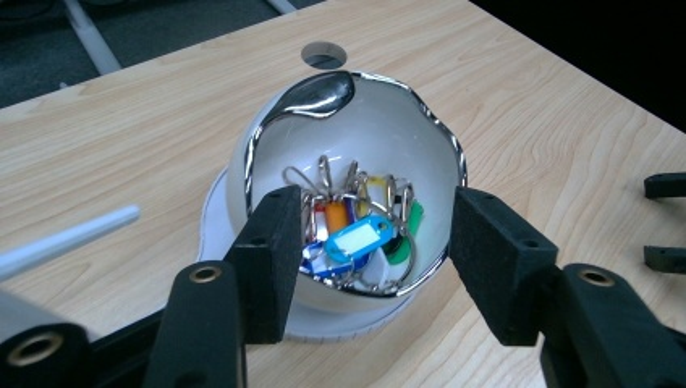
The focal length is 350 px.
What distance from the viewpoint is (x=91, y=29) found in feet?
4.082

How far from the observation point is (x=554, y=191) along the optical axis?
0.312 m

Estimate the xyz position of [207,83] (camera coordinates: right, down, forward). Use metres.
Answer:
(-0.129, -0.106, 0.334)

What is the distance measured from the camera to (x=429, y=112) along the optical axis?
212mm

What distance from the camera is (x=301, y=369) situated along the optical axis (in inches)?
8.31

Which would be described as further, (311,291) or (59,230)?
(59,230)

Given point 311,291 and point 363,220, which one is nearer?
point 311,291

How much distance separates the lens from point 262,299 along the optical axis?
75 mm

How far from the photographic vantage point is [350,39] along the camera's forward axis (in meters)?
0.400

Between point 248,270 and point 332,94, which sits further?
point 332,94

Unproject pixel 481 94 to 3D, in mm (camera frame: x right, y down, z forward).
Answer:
(147, -107, 374)

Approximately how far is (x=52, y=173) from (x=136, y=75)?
0.394 ft

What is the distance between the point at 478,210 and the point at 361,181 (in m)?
0.164

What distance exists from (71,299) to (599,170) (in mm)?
439

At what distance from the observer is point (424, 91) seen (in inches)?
14.38

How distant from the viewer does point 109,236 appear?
242mm

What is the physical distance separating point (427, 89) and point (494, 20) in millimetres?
188

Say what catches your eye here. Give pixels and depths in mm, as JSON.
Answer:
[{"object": "blue key tag", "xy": [356, 240], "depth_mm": 217}]
